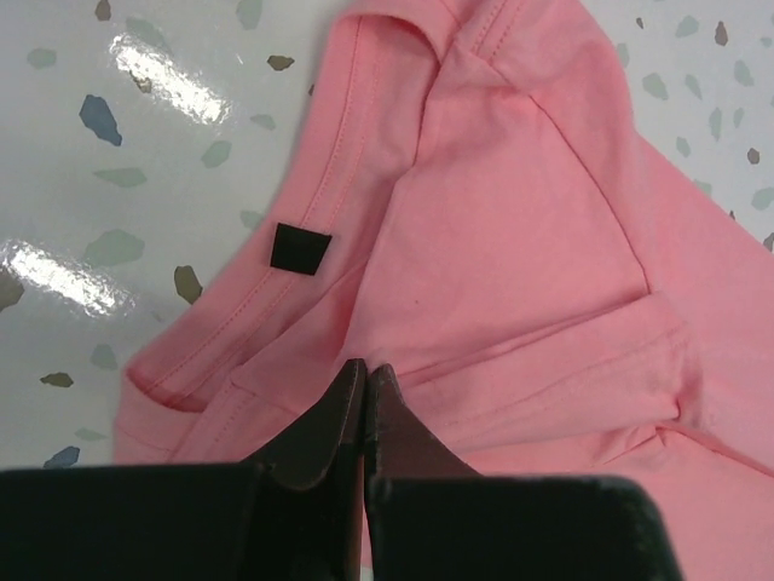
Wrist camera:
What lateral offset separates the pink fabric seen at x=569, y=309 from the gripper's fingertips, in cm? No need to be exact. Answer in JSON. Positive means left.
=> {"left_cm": -9}
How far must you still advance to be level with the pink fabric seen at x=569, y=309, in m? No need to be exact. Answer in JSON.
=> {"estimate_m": 0.05}
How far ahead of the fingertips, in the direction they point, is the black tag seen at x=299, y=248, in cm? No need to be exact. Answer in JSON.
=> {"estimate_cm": 5}
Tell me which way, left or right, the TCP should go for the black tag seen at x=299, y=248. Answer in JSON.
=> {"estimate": "left"}
